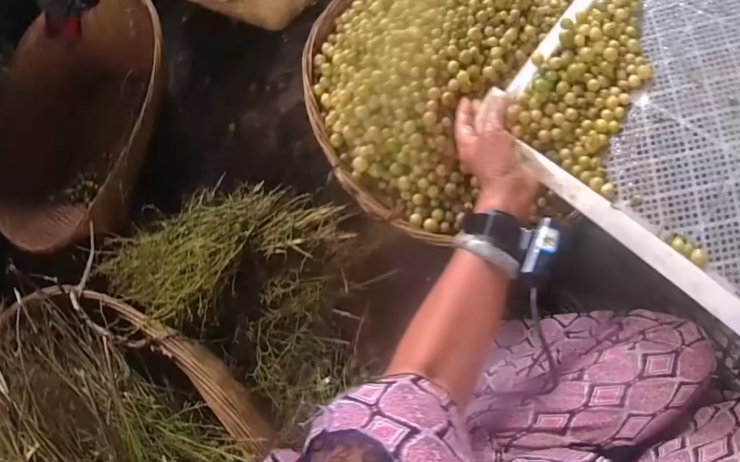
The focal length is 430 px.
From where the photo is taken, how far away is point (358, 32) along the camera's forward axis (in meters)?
0.61

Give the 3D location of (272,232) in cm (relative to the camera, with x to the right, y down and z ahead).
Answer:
(-14.9, 0.4, 64.1)

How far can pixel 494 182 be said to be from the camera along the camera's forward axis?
0.41m

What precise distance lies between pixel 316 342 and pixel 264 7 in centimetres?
56.5

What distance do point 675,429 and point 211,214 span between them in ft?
2.25

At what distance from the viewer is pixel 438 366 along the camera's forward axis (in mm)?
350

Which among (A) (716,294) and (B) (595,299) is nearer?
(A) (716,294)

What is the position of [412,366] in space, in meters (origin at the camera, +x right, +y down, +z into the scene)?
(0.030, 0.112, 0.347)

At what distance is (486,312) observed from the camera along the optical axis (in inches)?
14.55

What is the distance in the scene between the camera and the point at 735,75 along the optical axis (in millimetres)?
317

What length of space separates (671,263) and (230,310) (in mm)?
583

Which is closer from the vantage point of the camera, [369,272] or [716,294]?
[716,294]

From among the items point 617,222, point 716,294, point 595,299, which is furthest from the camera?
point 595,299

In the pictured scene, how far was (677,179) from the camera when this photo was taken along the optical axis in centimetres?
35.7

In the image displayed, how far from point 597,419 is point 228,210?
0.56 m

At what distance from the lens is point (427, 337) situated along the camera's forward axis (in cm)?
35.9

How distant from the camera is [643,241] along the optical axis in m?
0.34

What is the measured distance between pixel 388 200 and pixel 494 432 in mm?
331

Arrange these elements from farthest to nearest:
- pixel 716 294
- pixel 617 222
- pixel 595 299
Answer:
pixel 595 299
pixel 617 222
pixel 716 294

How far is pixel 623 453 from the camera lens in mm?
438

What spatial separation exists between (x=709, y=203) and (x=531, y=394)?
27.9 centimetres

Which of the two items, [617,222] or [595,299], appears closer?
[617,222]

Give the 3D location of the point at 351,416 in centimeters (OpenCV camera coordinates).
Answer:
(-1.9, 12.2, 27.2)
